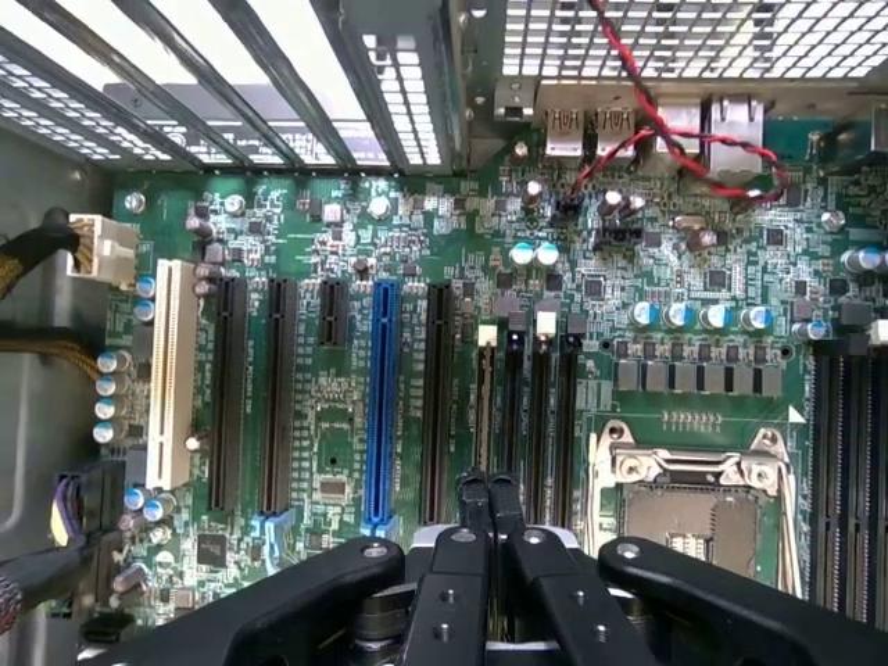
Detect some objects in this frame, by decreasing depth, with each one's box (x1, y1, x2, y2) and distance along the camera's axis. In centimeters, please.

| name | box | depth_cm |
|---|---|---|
| silver cylindrical capacitor | [111, 563, 148, 594] | 21.1 |
| silver cylindrical capacitor | [97, 350, 132, 373] | 20.9 |
| silver cylindrical capacitor | [96, 373, 130, 397] | 20.9 |
| silver cylindrical capacitor | [143, 493, 176, 523] | 20.8 |
| black expansion slot | [208, 278, 248, 511] | 20.6 |
| blue expansion slot | [364, 280, 401, 536] | 20.5 |
| black expansion slot | [259, 279, 298, 515] | 20.4 |
| black RAM slot | [498, 332, 526, 475] | 20.3 |
| white expansion slot | [146, 259, 198, 490] | 20.2 |
| black RAM slot | [524, 340, 551, 524] | 20.2 |
| green computer motherboard | [112, 121, 884, 624] | 20.2 |
| black expansion slot | [420, 282, 455, 523] | 20.1 |
| black RAM slot | [552, 334, 581, 529] | 20.1 |
| silver cylindrical capacitor | [598, 190, 623, 218] | 19.6 |
| silver cylindrical capacitor | [662, 302, 692, 329] | 19.6 |
| silver cylindrical capacitor | [699, 304, 730, 330] | 19.5 |
| silver cylindrical capacitor | [740, 305, 773, 332] | 19.4 |
| silver cylindrical capacitor | [841, 247, 882, 273] | 19.4 |
| black RAM slot | [475, 345, 495, 470] | 19.3 |
| silver cylindrical capacitor | [791, 321, 830, 341] | 19.2 |

